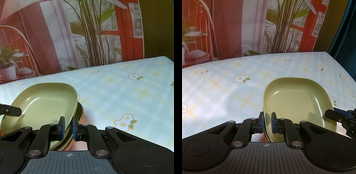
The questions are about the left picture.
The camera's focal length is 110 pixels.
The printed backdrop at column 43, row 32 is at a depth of 16.9in.
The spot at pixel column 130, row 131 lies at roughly 7.4in from the camera.
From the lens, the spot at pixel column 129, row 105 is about 9.5in away.
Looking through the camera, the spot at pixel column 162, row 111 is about 8.0in away.
